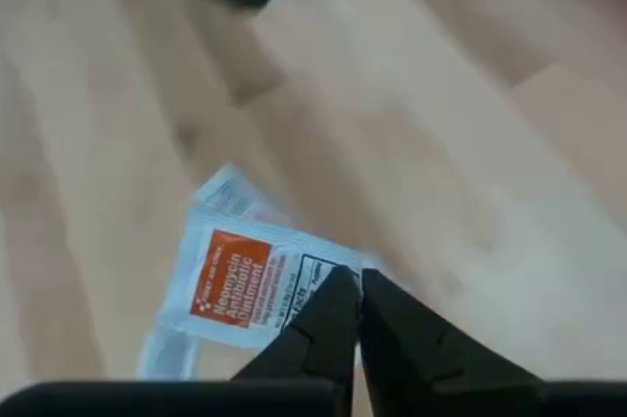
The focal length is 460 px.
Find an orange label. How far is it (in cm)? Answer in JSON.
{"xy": [229, 284], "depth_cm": 11.0}
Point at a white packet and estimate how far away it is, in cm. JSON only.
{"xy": [253, 264], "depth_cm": 11.0}
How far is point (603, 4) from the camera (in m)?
0.251
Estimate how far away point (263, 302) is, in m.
0.109
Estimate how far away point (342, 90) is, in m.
0.274
